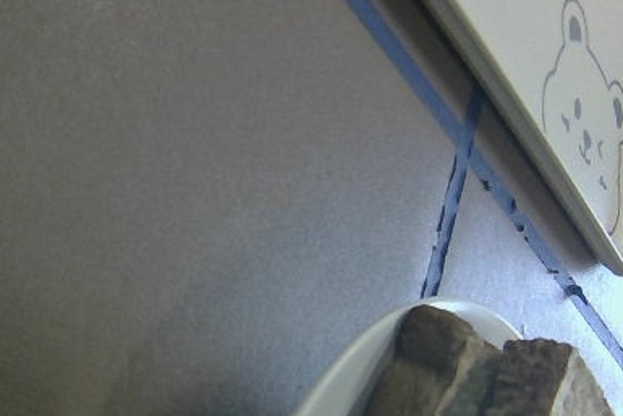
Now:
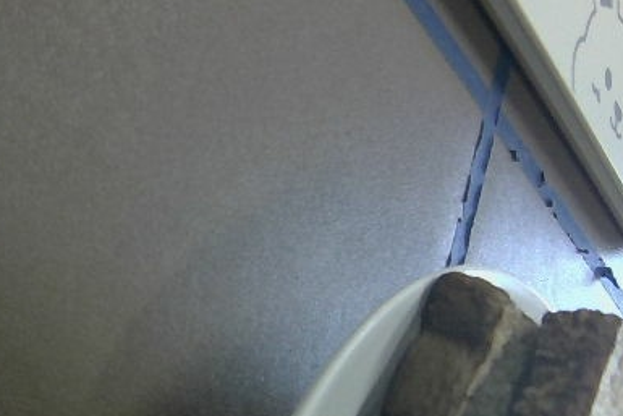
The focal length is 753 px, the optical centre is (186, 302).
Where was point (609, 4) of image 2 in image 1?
[578, 38]
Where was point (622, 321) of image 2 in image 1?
[574, 348]
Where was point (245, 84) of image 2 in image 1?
[235, 134]
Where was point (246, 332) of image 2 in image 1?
[237, 358]
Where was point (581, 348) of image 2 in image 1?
[537, 374]
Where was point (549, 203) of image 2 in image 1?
[520, 228]
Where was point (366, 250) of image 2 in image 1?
[347, 279]
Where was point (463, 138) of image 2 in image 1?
[437, 173]
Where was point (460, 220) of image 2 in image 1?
[435, 248]
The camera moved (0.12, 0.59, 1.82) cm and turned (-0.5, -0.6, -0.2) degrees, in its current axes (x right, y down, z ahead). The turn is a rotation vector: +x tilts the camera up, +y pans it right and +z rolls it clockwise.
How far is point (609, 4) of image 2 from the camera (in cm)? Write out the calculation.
Same point in image 1: (578, 38)
Lens distortion: small
With the camera's turn undone = (578, 38) rotated by (0.5, 0.6, 0.2) degrees = (590, 31)
Shift in y = 31 - 4 = 27 px
Pixels from centre = 31 - 302 = -271 px
Depth = (focal length × move down - pixels from centre × move ahead) / shift = (753 × 0.59 - (-271) × 1.82) / 27 = (444.27 - (-493.22)) / 27 = 937.49 / 27 = 34.7 cm
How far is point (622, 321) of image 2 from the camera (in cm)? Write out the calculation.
Same point in image 1: (574, 348)
Lens distortion: small
With the camera's turn undone = (574, 348) rotated by (0.5, 0.6, 0.2) degrees = (584, 343)
Shift in x = 584 - 622 = -38 px
Pixels from centre = 584 - 186 = 398 px
Depth = (focal length × move right - pixels from centre × move ahead) / shift = (753 × 0.12 - 398 × 1.82) / (-38) = (90.36 - 724.36) / (-38) = -634 / (-38) = 16.7 cm
